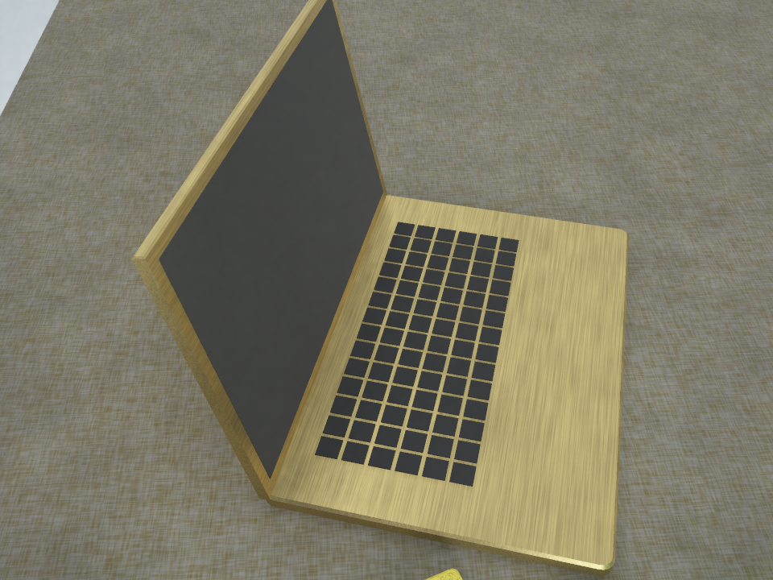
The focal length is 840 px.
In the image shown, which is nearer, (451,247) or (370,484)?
(370,484)

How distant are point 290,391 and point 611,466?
0.229m

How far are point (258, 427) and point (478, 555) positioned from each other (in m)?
0.165

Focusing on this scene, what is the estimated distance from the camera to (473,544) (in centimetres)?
54.3

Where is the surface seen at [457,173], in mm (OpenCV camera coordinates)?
(72, -117, 849)

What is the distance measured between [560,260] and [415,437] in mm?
231

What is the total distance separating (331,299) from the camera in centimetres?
66.8

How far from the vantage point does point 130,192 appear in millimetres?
825

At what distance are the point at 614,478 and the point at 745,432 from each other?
11.8 cm

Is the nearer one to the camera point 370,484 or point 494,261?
point 370,484

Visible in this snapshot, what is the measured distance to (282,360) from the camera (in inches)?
22.90

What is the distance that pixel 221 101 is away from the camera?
0.946 m

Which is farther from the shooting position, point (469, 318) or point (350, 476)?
point (469, 318)

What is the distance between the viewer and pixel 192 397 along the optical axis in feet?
2.099

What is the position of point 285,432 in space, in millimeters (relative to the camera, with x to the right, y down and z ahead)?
(-70, 99, 586)

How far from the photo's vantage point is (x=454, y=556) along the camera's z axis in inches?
21.48

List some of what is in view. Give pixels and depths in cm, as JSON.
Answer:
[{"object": "laptop", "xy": [393, 329], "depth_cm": 67.4}]

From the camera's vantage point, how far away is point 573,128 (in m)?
0.909
